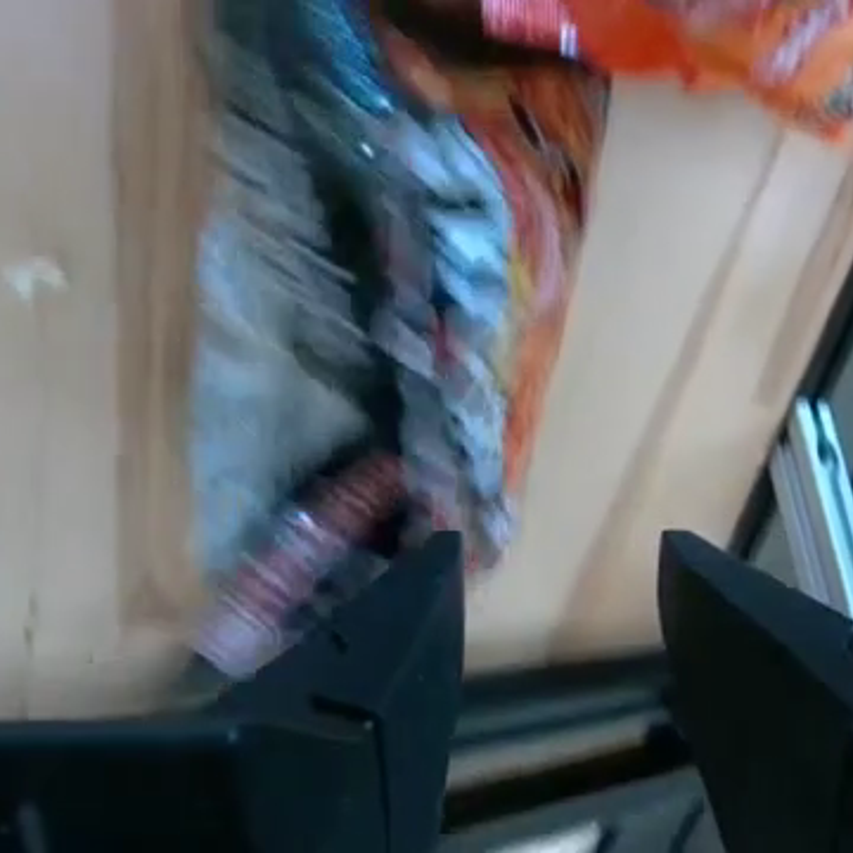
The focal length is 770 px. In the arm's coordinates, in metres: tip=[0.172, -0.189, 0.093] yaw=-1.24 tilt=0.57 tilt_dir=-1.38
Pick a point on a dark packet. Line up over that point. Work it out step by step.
Dark packet: at (368, 356)
Going straight down, the gripper lands at: (328, 384)
Offset right in the picture ~ 0.008 m
Offset up in the picture ~ 0.007 m
Picture right, in the arm's axes = (cos(yaw), sin(yaw)) = (cos(-1.24), sin(-1.24)) = (0.325, -0.946)
Picture up, in the arm's axes = (-sin(yaw), cos(yaw)) = (0.946, 0.325)
Move = offset right * picture right + offset up * picture up = 0.008 * (0.325, -0.946) + 0.007 * (0.946, 0.325) = (0.009, -0.005) m
Target = tip + move = (0.172, -0.189) + (0.009, -0.005) = (0.181, -0.194) m
Length of the move = sqrt(0.009**2 + (-0.005)**2) = 0.010 m
Lined up already (within 0.02 m)? 0.010 < 0.02, so yes
